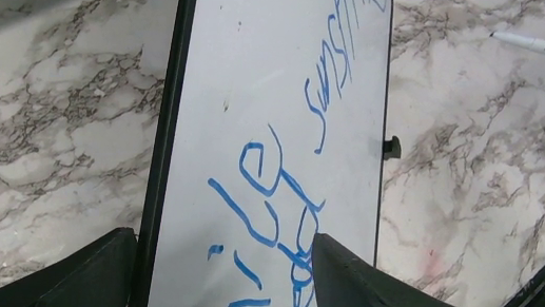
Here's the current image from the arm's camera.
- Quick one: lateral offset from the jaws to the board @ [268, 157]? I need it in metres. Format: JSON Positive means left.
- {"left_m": -0.023}
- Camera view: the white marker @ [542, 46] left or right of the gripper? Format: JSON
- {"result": "right"}
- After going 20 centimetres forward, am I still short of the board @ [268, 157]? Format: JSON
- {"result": false}
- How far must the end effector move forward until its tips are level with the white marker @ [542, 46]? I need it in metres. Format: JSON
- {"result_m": 0.210}
